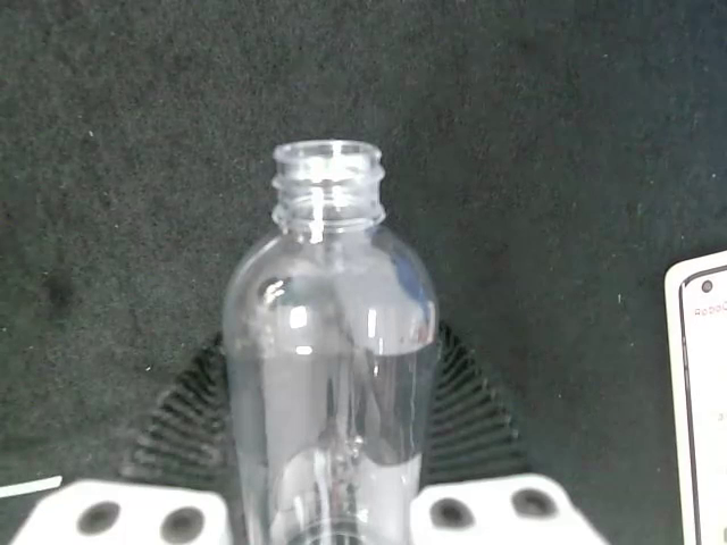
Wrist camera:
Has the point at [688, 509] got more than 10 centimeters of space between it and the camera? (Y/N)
Y
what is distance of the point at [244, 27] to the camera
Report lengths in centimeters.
16.7 centimeters
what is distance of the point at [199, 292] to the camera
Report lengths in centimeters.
18.0 centimeters
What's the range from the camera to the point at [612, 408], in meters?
0.209 meters
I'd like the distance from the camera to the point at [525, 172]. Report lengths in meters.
0.188 meters
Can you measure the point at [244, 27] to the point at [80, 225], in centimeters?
8.4 centimeters
